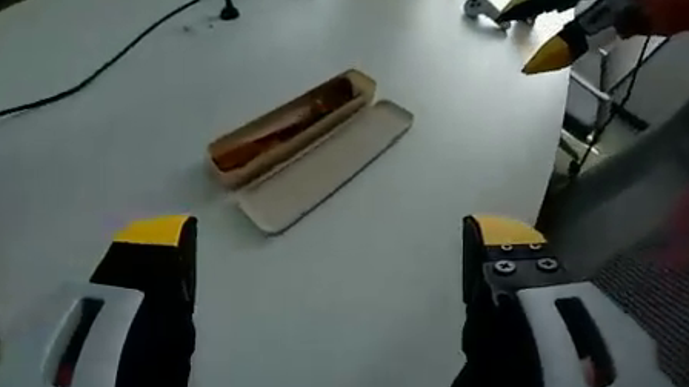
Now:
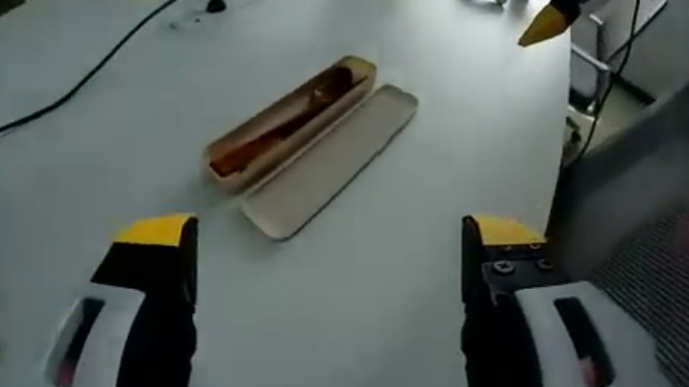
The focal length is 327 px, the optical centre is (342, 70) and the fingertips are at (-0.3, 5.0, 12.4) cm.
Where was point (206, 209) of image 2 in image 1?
[205, 202]
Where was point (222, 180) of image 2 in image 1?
[222, 175]
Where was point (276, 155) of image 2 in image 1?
[275, 156]
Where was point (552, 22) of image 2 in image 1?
[558, 52]
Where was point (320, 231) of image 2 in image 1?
[313, 227]
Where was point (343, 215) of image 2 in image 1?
[337, 214]
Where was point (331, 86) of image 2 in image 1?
[332, 96]
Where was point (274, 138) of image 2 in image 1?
[274, 140]
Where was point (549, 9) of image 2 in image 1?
[556, 40]
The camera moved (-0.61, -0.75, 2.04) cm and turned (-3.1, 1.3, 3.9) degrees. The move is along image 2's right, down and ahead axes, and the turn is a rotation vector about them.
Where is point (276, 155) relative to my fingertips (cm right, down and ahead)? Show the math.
Match in image 1: (275, 156)
Lens distortion: small
With the camera's turn undone = (275, 156) rotated by (3.1, -1.3, -3.9) degrees = (274, 142)
Shift in y = 142 - 155 = -13 px
Pixels from centre = 142 - 70 = 72 px
Depth = (focal length × move down - pixels from centre × move ahead) / shift = (327 × (-0.75) - 72 × 2.04) / (-13) = (-245.25 - 146.88) / (-13) = -392.13 / (-13) = 30.2 cm
Right of the camera ≈ -6.4 cm
Down from the camera ≈ 8.2 cm
Offset = (right, down, depth) - fingertips = (-6.4, 8.2, 30.2) - (-0.3, 5.0, 12.4) = (-6.1, 3.2, 17.8) cm
Is that point where the fingertips would close? no
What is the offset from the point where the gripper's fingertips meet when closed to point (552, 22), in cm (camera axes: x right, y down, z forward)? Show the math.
Match in image 1: (558, 52)
Lens distortion: too large to triangulate
Depth by eye ≈ 23.7 cm
Right of the camera ≈ 18.2 cm
Down from the camera ≈ -4.2 cm
Offset = (right, down, depth) - fingertips = (18.2, -4.2, 23.7) - (-0.3, 5.0, 12.4) = (18.5, -9.2, 11.3) cm
Is that point where the fingertips would close? no
